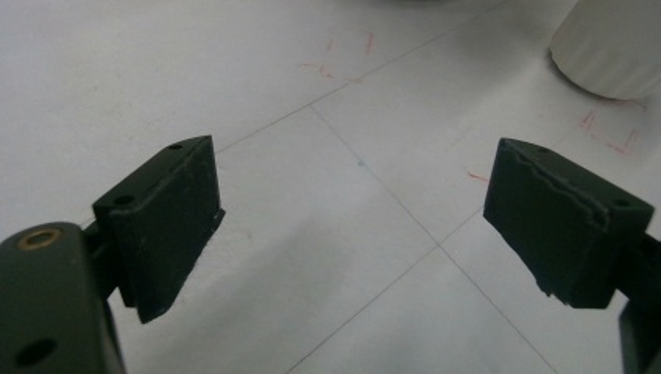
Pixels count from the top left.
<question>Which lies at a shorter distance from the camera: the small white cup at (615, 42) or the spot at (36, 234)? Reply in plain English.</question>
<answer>The spot at (36, 234), it seems.</answer>
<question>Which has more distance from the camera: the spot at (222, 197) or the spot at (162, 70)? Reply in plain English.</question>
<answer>The spot at (162, 70) lies farther out.</answer>
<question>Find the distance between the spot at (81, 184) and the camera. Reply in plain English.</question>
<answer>It's about 14.5 cm away.</answer>
